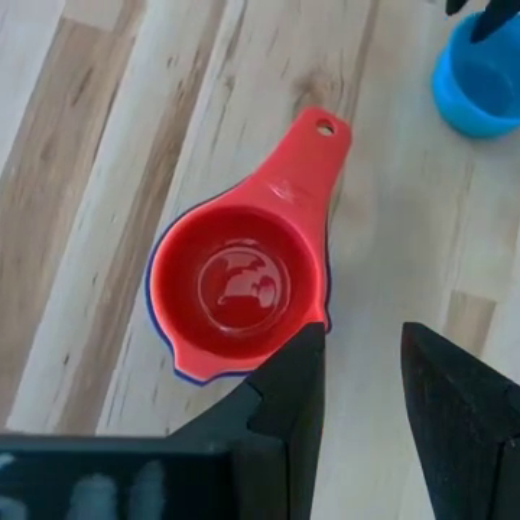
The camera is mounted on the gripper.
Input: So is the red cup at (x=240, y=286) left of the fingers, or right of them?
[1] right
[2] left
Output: 2
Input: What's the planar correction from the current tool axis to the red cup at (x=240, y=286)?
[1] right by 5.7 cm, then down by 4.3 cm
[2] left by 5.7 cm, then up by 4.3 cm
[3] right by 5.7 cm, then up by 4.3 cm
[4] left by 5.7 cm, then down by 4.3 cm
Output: 4
